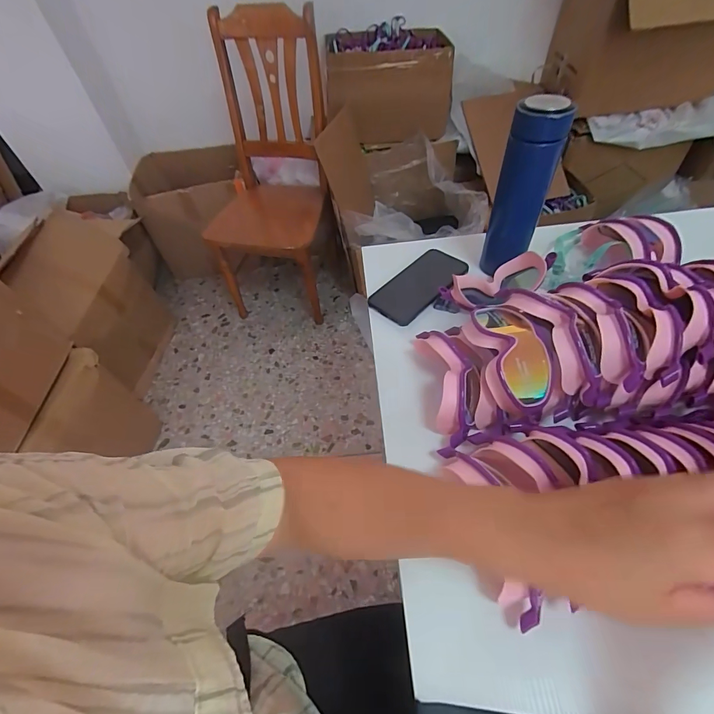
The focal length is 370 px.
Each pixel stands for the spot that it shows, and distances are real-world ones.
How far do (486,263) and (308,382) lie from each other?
3.020 feet

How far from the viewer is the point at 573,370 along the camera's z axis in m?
0.369

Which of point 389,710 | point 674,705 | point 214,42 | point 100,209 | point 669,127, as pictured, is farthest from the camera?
point 100,209

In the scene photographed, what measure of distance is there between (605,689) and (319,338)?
1.290m

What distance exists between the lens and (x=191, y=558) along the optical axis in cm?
25.0

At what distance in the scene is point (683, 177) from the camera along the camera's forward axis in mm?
1372

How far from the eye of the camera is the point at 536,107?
0.393 metres

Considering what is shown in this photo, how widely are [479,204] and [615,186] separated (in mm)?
627

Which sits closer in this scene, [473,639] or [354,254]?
[473,639]

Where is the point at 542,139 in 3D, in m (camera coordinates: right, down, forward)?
(0.205, -0.241, 0.407)

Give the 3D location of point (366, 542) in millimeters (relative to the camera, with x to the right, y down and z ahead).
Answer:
(8, 162, 321)

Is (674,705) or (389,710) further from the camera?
(389,710)

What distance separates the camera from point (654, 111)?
4.078 feet

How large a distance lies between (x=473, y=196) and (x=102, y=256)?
122.4 cm

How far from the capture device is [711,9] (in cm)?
103.1

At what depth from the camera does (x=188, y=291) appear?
1.704 metres

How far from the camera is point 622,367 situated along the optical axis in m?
0.355

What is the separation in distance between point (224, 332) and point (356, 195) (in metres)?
0.770

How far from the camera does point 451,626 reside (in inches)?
12.24

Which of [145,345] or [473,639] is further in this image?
[145,345]

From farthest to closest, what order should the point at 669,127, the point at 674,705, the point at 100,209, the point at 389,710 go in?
the point at 100,209 > the point at 669,127 > the point at 389,710 > the point at 674,705

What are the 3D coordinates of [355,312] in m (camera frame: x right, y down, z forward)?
(-0.006, -0.179, 1.499)

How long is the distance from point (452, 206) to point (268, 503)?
129.1 cm
